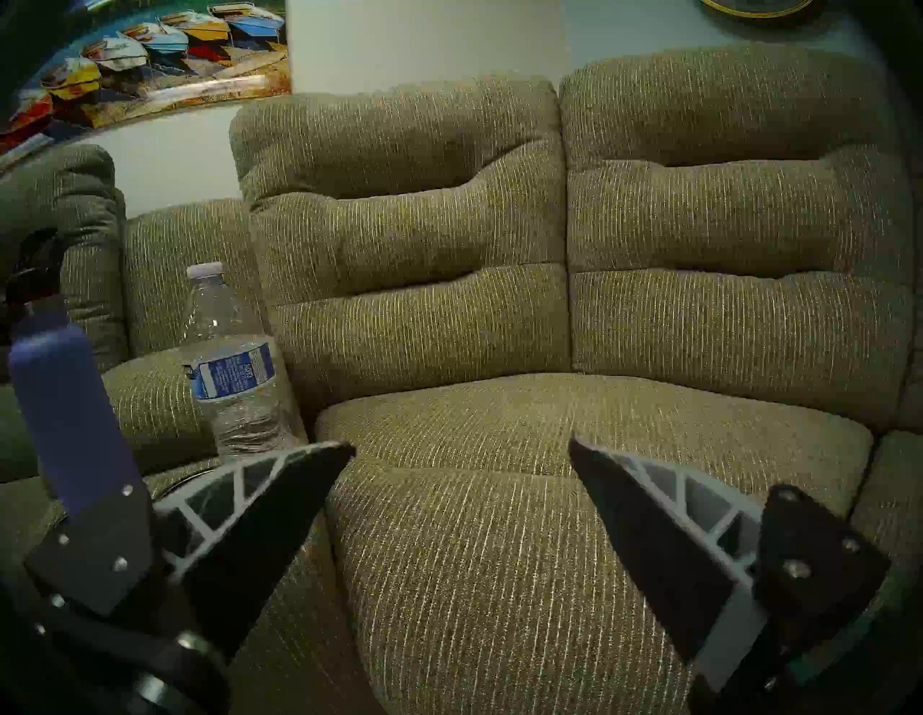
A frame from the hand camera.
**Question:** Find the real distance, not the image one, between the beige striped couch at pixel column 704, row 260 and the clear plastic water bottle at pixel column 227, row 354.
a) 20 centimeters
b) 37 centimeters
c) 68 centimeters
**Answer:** c

